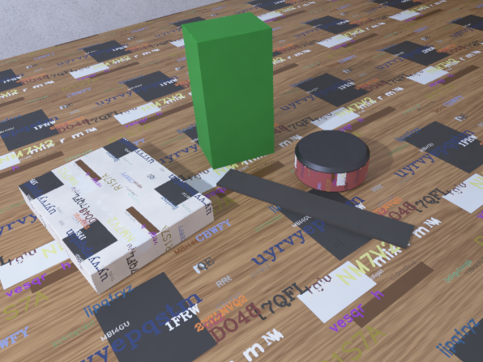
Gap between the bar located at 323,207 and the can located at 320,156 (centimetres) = 0.8
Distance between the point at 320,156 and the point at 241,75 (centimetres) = 12.5
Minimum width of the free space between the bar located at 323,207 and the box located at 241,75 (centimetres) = 1.0
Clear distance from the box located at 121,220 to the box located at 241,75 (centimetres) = 5.6
